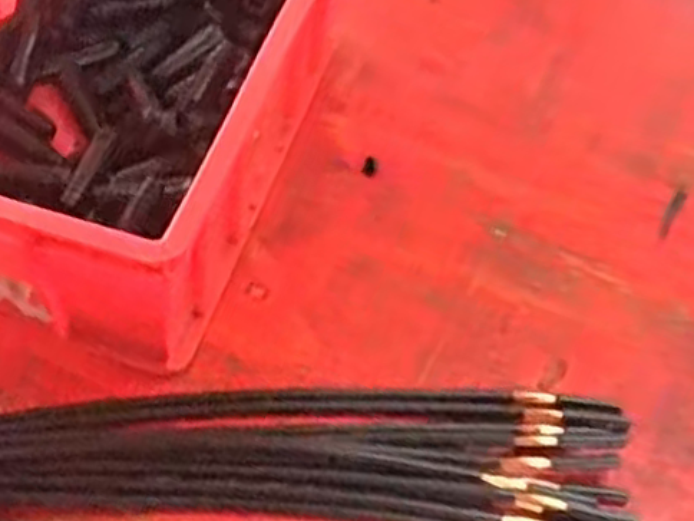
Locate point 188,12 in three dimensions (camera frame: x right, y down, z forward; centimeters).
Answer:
(-12.9, -20.3, 72.4)

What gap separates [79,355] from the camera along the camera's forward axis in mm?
600

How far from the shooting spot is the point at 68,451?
557 mm

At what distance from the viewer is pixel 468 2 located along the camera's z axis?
878 mm

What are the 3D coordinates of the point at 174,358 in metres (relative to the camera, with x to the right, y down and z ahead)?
(-0.118, 0.067, 0.605)

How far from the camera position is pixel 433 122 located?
2.541ft

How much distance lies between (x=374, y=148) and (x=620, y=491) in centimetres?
31.2

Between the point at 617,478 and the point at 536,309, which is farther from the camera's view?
the point at 536,309

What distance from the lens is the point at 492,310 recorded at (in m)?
0.668

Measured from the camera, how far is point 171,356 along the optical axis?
60.5cm

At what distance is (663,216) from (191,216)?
392 mm

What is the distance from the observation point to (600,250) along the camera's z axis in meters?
0.714

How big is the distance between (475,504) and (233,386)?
16.6 centimetres

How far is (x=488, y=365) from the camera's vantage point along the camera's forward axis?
0.641 m

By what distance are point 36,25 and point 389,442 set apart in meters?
0.464

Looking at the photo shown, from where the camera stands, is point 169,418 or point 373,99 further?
point 373,99

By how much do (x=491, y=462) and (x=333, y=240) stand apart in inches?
7.78

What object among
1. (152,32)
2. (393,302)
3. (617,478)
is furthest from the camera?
(152,32)

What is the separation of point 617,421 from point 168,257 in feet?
1.011

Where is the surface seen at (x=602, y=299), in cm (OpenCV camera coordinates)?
(17.2, 2.7, 68.6)

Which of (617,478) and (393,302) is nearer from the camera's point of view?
(617,478)

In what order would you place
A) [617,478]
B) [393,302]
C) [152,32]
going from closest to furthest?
[617,478] → [393,302] → [152,32]

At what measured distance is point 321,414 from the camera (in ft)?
1.963
